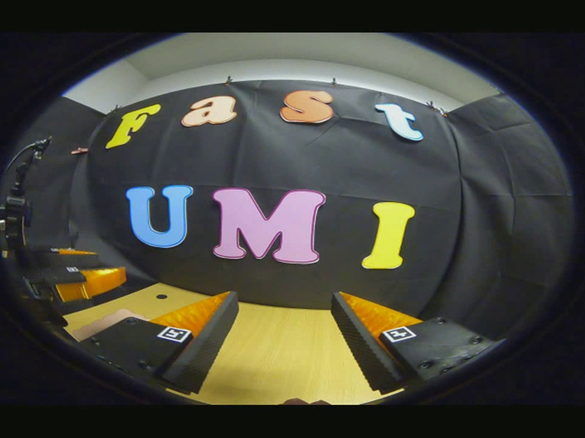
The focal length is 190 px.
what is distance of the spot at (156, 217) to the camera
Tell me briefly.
About 0.616 meters from the camera.
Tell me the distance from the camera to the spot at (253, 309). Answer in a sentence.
It's roughly 0.715 meters from the lens.
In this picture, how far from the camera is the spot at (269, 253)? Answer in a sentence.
The spot at (269, 253) sits about 0.629 meters away.
